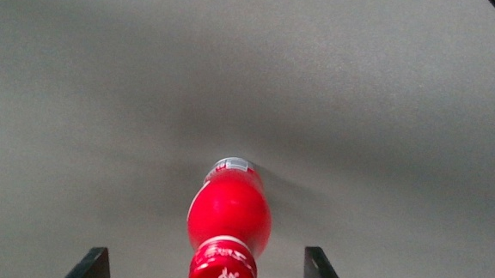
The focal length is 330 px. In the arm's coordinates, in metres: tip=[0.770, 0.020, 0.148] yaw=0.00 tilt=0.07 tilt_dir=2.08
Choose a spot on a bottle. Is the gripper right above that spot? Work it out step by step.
Bottle: pixel (229, 215)
Going straight down, the gripper lands at: (203, 253)
Gap right in the image ≈ 0.012 m
Gap up in the image ≈ 0.014 m
Image right, in the arm's axes = (cos(yaw), sin(yaw)) = (cos(0.00), sin(0.00)) = (1.000, 0.000)
Image up, in the arm's axes = (-sin(yaw), cos(yaw)) = (0.000, 1.000)
Move = gap right * image right + gap up * image up = 0.012 * (1.000, 0.000) + 0.014 * (0.000, 1.000) = (0.012, 0.014) m
Goal = tip + move = (0.770, 0.020) + (0.012, 0.014) = (0.782, 0.034) m
Length of the move = sqrt(0.012^2 + 0.014^2) = 0.018 m
Lined up (within 0.02 m)? 0.018 < 0.02, so yes
